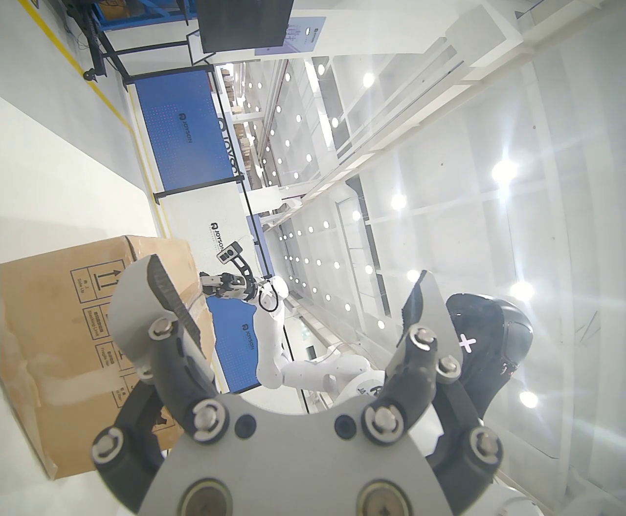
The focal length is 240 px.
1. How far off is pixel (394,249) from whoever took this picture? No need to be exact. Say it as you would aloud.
seventeen feet
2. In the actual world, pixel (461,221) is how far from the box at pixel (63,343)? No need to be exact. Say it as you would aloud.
fifteen feet
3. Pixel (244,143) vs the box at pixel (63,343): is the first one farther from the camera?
yes
